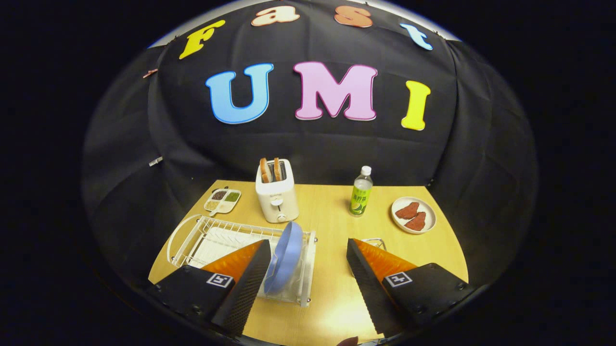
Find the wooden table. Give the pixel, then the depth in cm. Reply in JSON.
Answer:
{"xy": [332, 226], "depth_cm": 52.1}

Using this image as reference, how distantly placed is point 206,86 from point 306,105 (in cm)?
50.6

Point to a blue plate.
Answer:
(285,256)

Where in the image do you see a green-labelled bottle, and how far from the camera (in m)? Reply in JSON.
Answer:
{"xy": [361, 192], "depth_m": 0.483}

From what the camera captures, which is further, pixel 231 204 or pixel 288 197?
pixel 231 204

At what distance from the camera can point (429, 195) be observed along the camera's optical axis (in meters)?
0.619

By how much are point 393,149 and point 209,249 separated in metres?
0.935

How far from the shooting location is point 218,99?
533 mm

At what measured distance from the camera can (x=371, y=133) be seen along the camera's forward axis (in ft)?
2.176

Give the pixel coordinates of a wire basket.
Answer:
(374, 242)

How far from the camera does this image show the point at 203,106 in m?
0.544

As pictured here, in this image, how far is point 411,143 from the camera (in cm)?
69.2

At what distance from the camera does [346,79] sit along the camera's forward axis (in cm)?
50.6

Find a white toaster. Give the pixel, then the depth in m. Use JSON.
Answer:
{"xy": [276, 192], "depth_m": 0.457}

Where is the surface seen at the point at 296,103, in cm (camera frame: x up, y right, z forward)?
(36.1, -6.5, 57.8)

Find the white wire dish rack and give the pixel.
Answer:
(193, 235)

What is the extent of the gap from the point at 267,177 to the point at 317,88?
1.465 feet

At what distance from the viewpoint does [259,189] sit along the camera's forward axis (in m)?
0.460

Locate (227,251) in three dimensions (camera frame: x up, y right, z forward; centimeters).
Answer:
(-26.6, -27.2, 40.1)

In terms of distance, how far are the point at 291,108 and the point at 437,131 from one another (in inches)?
31.13

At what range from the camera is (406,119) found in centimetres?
61.1

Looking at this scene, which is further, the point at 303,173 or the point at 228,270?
the point at 303,173

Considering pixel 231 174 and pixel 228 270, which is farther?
pixel 231 174
